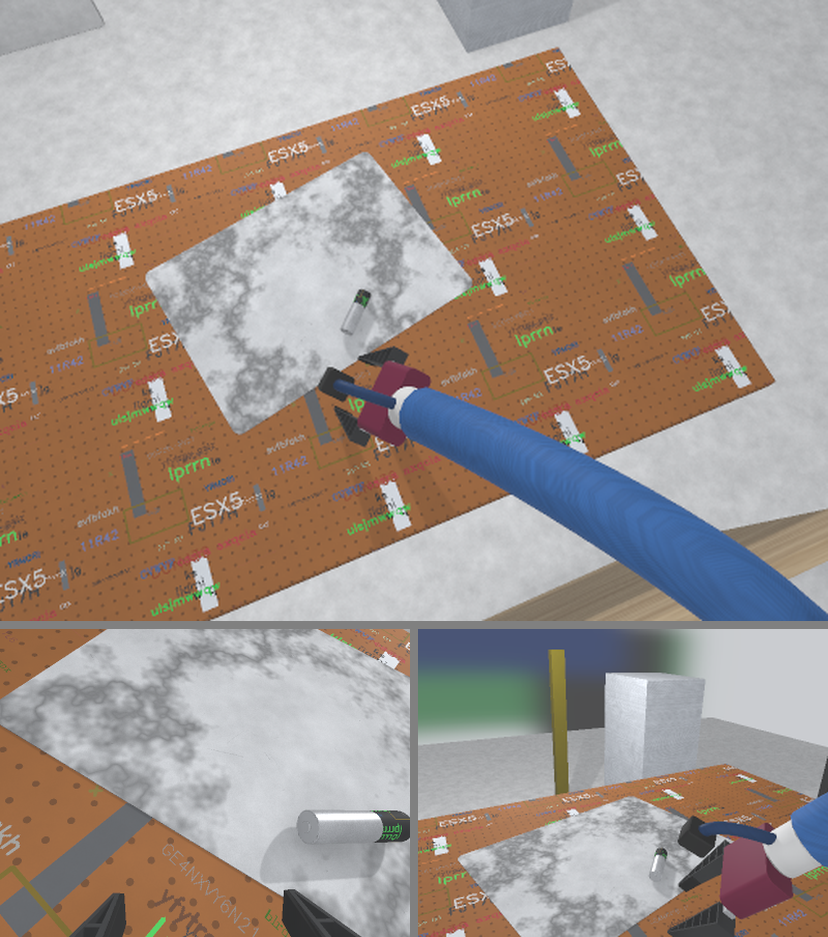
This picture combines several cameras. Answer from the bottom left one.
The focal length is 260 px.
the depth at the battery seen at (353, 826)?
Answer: roughly 16.1 centimetres
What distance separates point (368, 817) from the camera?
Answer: roughly 16.8 centimetres
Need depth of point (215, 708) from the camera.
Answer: roughly 21.1 centimetres
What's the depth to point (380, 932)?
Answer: roughly 15.4 centimetres
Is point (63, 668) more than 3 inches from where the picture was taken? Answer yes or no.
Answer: yes
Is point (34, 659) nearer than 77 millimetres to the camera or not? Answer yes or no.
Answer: no
